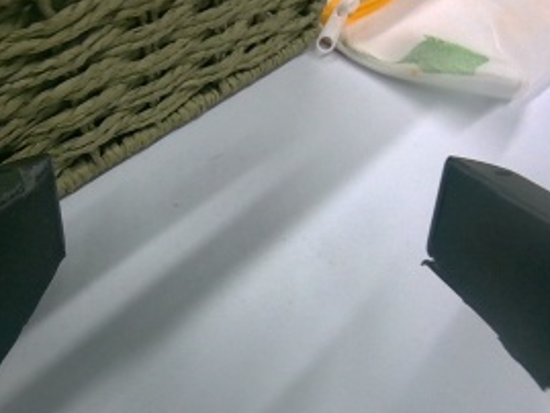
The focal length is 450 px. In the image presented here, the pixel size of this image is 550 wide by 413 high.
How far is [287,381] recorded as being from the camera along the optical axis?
0.121m

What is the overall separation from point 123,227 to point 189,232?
2.1 centimetres

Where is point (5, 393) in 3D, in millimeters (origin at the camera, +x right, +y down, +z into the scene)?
(-69, 48, 106)

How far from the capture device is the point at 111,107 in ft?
0.426

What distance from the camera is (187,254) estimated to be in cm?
13.7

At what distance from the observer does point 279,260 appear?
0.141m

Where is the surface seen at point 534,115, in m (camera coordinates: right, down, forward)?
(0.106, -0.038, 0.196)

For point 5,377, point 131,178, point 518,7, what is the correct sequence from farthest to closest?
point 518,7 > point 131,178 > point 5,377

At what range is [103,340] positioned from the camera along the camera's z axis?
0.388 feet

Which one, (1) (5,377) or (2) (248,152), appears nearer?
(1) (5,377)

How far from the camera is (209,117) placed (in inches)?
6.67

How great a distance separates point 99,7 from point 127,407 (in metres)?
0.102

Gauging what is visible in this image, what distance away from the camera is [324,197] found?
15.8cm

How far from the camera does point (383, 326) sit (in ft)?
0.441

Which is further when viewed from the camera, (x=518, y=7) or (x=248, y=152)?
(x=518, y=7)

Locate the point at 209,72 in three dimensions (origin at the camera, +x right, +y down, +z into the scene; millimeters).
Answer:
(-23, -48, 155)

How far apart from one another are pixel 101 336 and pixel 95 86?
0.231ft

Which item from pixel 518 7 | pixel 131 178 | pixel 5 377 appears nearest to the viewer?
pixel 5 377

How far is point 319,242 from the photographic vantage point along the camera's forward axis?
147mm

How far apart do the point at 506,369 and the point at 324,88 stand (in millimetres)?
117

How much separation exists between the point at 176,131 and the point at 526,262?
0.401 ft

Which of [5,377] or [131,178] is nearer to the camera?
[5,377]

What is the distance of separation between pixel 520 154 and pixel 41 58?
0.171 meters
